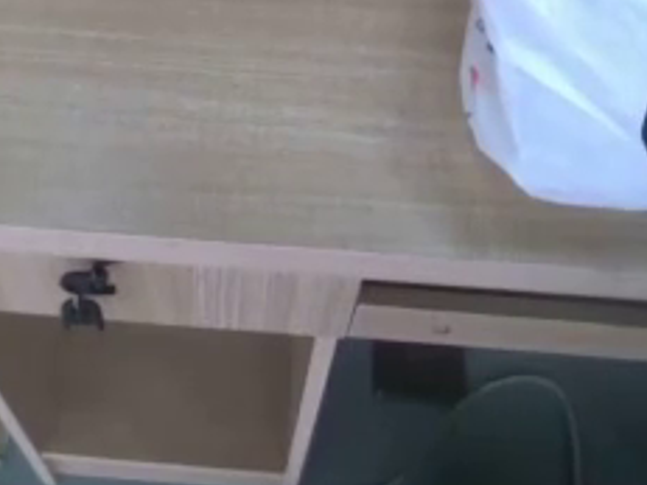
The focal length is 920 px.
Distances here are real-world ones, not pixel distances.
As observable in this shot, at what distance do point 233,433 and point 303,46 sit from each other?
22.49 inches

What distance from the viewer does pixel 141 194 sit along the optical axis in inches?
17.80

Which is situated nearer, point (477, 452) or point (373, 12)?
point (373, 12)

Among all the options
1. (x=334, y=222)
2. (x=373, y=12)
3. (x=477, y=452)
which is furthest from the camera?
(x=477, y=452)

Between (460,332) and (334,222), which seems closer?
(334,222)

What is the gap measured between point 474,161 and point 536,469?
0.720 metres

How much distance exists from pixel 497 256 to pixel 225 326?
0.180 metres

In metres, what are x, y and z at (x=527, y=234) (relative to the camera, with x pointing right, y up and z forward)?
(0.095, 0.005, 0.466)

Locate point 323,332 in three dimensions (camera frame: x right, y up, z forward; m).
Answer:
(-0.003, -0.053, 0.576)

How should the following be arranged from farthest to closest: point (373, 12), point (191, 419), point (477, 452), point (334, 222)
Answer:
point (477, 452)
point (191, 419)
point (373, 12)
point (334, 222)

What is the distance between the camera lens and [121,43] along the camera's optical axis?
49.8cm

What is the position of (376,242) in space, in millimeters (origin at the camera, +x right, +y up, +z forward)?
(23, 0, 455)

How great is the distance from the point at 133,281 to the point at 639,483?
80.8cm

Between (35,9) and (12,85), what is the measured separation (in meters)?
0.055

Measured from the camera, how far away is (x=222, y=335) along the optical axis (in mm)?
1037

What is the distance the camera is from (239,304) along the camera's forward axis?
0.535 metres

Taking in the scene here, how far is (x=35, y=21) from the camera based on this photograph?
1.636 ft

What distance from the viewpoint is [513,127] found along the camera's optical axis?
0.423 metres

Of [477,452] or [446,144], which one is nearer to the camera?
[446,144]

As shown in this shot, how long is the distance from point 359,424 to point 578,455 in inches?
9.72

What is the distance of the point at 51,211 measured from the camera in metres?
0.442

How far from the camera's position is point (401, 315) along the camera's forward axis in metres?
0.556

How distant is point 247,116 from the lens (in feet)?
1.585
